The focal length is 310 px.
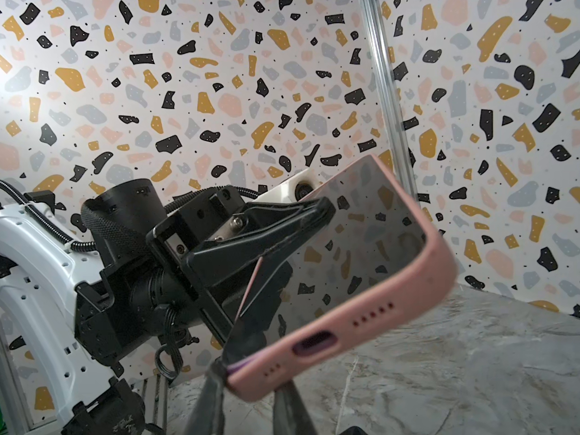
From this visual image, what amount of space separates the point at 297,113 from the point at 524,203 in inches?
19.98

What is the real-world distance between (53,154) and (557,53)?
94.6 cm

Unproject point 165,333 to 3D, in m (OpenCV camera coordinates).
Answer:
(-0.096, 0.083, 0.230)

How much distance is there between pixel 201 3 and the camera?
2.402ft

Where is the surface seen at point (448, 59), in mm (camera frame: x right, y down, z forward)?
(336, -323, 721)

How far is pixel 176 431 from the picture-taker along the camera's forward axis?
20.12 inches

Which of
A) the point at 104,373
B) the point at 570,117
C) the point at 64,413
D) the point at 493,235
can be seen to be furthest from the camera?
the point at 493,235

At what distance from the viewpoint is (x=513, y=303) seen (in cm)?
68.6

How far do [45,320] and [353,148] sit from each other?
754 mm

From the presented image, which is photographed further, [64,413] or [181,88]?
[181,88]

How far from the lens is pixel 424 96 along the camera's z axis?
79.9 centimetres

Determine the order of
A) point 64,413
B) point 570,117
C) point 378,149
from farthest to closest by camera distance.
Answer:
point 378,149, point 570,117, point 64,413

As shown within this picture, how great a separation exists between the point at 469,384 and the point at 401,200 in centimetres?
50.6

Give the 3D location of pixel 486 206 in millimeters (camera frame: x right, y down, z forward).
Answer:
(416, -24, 735)

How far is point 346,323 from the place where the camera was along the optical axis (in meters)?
0.08

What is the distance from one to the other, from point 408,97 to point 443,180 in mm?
218

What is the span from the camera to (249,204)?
0.710 ft

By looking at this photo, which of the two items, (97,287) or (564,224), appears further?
(564,224)

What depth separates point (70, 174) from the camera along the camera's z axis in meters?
0.62

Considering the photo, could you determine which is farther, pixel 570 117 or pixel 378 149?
pixel 378 149

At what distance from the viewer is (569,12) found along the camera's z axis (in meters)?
0.53

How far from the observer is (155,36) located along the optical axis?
27.32 inches

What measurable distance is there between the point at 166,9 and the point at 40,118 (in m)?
0.37
